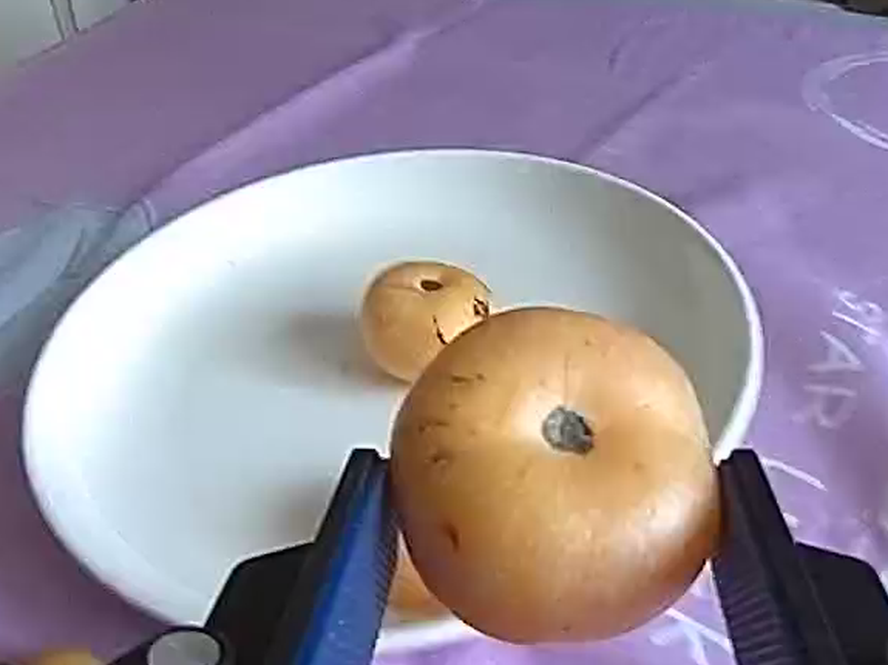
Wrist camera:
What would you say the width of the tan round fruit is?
0.040 meters.

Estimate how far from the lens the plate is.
0.339 meters.

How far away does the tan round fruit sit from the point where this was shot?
0.108 meters.

